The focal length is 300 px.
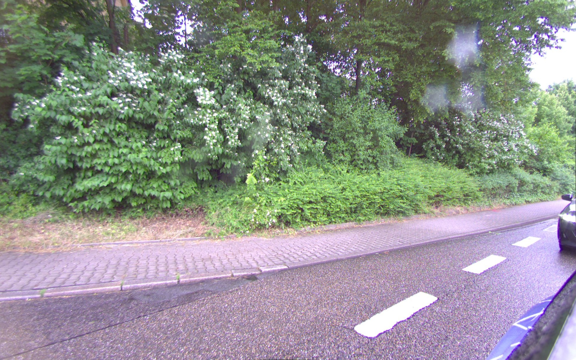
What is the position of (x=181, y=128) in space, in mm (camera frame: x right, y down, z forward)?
(-2335, -1061, 6797)

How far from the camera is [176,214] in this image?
679 centimetres

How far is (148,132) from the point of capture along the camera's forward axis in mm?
6398

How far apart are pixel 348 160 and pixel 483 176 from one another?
24.1ft

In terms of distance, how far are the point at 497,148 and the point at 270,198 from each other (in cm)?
1258

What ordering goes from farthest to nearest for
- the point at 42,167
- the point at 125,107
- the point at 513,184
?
1. the point at 513,184
2. the point at 42,167
3. the point at 125,107

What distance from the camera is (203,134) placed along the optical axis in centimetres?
660

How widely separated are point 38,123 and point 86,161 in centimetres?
105

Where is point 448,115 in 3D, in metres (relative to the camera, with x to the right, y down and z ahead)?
(6.63, -2.39, 12.05)

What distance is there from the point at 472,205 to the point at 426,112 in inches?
154

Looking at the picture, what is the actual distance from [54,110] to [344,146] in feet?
23.3

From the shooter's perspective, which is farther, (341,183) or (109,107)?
(341,183)

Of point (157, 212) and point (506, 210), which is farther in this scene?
point (506, 210)

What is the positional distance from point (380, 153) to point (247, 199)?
4.70 metres

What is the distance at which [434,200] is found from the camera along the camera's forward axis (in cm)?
1038

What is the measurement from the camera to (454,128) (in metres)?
13.1

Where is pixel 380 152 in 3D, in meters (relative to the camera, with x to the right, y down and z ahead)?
(3.01, -0.71, 9.30)

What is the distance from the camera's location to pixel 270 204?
6.85 meters

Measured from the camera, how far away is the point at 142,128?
625 cm

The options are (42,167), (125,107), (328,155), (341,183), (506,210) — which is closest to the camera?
(125,107)

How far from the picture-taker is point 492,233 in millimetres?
7778

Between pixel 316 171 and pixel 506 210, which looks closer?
pixel 316 171

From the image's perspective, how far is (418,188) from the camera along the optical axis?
941 centimetres
